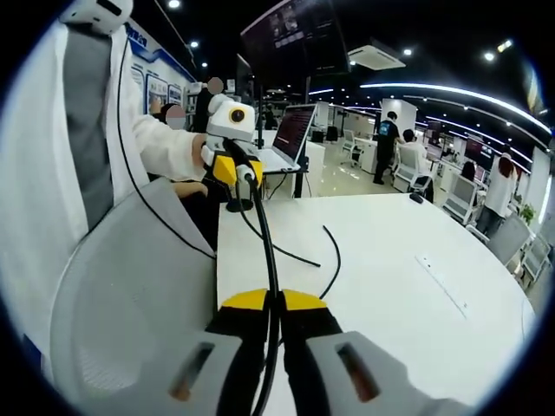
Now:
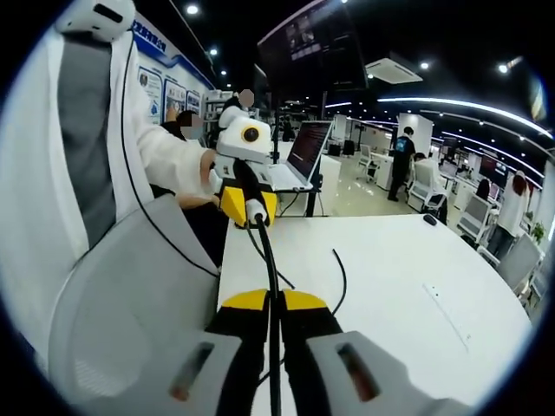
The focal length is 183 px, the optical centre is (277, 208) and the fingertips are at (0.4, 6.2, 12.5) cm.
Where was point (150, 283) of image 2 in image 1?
[149, 265]
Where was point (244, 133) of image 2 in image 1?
[231, 114]
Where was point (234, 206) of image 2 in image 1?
[225, 168]
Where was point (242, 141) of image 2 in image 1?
[230, 122]
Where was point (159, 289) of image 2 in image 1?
[158, 270]
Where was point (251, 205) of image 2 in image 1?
[240, 168]
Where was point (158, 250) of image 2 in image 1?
[155, 232]
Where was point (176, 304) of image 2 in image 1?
[175, 286]
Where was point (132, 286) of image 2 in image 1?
[131, 269]
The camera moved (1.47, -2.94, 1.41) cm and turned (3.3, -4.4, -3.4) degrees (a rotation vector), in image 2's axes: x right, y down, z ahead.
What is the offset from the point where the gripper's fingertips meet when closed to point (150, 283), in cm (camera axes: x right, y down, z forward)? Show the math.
Same point in image 1: (149, 265)
Lens distortion: too large to triangulate
Depth by eye ~ 22.9 cm
Right of the camera ~ -21.0 cm
Down from the camera ~ 12.4 cm
Offset = (right, down, depth) - fingertips = (-21.0, 12.4, 22.9) - (0.4, 6.2, 12.5) = (-21.4, 6.2, 10.4) cm
Between the fingers? no
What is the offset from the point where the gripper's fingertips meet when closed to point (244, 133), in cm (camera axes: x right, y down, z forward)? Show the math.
Same point in image 1: (231, 114)
Lens distortion: too large to triangulate
Depth by eye ~ 24.3 cm
Right of the camera ~ -4.8 cm
Down from the camera ~ -10.9 cm
Offset = (right, down, depth) - fingertips = (-4.8, -10.9, 24.3) - (0.4, 6.2, 12.5) = (-5.2, -17.1, 11.8) cm
Between the fingers? no
